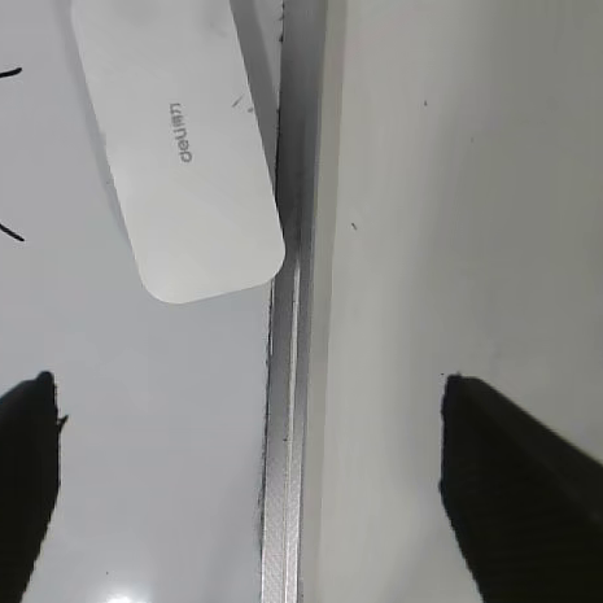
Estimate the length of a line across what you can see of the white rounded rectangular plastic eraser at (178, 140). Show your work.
True size ≈ 6.2 cm
Edge pixels: (107, 156), (255, 123)
Apparent size = √((255 − 107)² + (156 − 123)²) = 152 px
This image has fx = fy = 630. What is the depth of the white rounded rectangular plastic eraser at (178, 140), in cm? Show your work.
Depth = focal length × true size / apparent size = 630 × 6.2 / 152 = 25.7 cm
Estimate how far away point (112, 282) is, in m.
0.304
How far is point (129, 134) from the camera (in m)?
0.259
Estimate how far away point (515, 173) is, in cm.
30.5
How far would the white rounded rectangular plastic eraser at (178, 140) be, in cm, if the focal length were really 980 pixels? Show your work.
Depth = focal length × true size / apparent size = 980 × 6.2 / 152 = 40.0 cm
